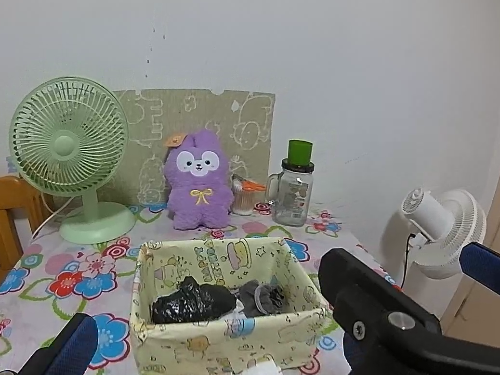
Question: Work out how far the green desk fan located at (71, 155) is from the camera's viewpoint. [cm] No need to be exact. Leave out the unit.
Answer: 43

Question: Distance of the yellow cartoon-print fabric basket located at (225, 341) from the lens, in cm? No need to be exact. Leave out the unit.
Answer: 27

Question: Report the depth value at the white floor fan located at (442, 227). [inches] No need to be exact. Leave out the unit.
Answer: 26

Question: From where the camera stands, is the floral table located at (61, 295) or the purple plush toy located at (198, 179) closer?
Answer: floral table

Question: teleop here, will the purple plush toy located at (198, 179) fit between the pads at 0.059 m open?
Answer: No.

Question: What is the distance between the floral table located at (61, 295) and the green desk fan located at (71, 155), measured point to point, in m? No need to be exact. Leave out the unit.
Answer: 0.22

